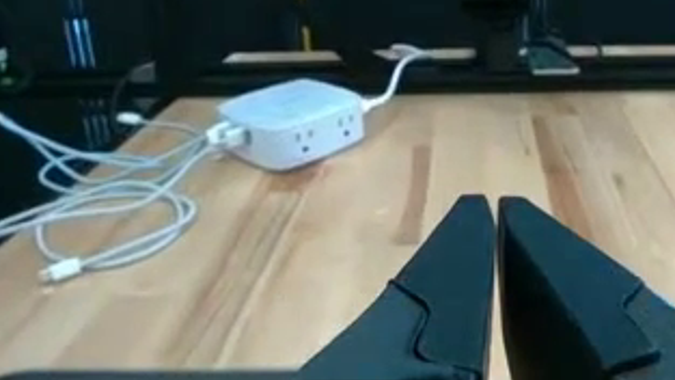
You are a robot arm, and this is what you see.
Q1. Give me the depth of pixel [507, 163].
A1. 55.7 cm

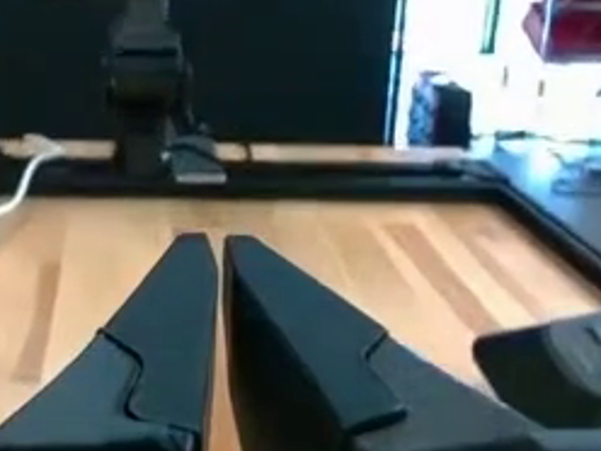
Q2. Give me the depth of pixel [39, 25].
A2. 145.6 cm

